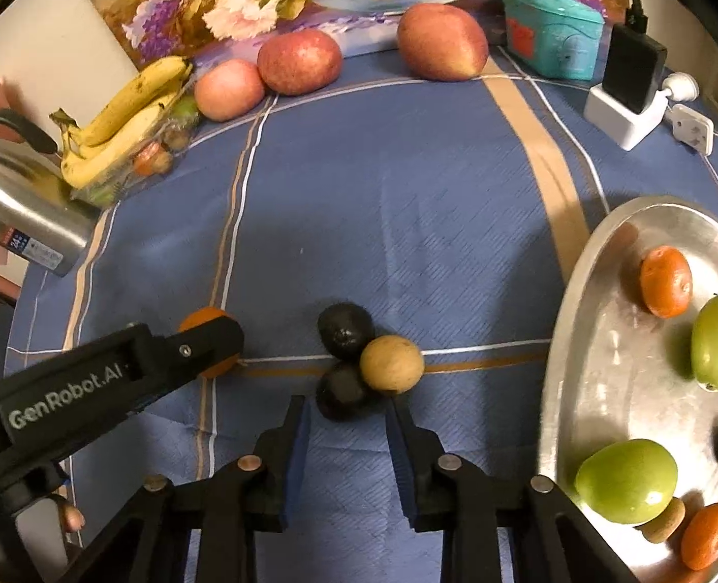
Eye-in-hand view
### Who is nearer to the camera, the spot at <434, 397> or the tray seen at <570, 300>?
The tray seen at <570, 300>

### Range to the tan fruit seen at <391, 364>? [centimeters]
Approximately 12.2 centimeters

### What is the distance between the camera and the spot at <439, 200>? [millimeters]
Approximately 166 millimeters

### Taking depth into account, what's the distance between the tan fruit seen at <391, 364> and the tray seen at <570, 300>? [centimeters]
Approximately 7.7 centimeters

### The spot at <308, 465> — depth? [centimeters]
Approximately 13.1 centimeters

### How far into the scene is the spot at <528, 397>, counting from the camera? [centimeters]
Approximately 11.9 centimeters

